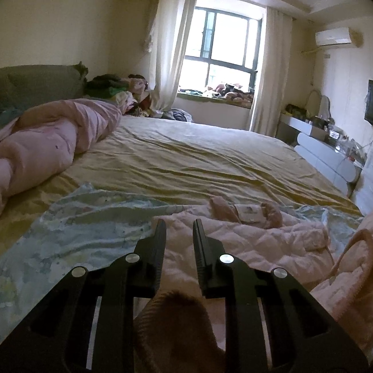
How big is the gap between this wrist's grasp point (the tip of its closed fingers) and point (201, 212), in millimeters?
341

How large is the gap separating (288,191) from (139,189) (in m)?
0.609

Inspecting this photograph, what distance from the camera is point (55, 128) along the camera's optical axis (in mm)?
533

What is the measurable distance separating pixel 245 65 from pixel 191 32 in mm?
1191

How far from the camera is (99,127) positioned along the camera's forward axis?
0.812 m

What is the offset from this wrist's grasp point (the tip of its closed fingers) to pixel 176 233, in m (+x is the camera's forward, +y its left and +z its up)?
(0.218, 0.014, -0.064)

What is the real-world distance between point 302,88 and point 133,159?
2.983m

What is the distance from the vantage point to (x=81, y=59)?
4.725 ft

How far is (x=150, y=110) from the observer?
210.0cm

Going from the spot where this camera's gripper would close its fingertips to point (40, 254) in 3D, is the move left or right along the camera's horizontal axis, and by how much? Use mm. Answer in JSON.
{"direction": "left", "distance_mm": 343}

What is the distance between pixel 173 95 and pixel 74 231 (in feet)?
7.704

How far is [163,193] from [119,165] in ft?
0.883

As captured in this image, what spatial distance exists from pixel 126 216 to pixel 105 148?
0.556 m

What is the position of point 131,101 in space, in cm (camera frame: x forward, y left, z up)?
(168.5, 59.3, 91.2)

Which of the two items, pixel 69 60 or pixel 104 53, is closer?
pixel 69 60

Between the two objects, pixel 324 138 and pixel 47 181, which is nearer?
pixel 47 181

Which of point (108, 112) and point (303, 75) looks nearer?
point (108, 112)

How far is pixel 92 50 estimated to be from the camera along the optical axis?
1574 millimetres

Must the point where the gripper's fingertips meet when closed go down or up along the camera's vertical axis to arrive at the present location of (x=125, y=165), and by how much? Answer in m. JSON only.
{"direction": "up", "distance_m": 0.122}

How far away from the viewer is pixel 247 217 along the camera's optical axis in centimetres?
47.9

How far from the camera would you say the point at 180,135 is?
117.0 cm

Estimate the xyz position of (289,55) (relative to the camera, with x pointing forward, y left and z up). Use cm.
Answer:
(184.7, -165.7, 203.2)

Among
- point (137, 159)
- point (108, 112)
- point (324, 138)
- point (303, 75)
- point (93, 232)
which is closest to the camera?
point (93, 232)

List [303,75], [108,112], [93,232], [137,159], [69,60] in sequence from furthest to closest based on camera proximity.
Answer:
1. [303,75]
2. [69,60]
3. [108,112]
4. [137,159]
5. [93,232]

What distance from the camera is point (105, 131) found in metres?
0.935

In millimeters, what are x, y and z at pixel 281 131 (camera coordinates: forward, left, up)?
(2536, -1580, 899)

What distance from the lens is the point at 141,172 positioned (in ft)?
2.261
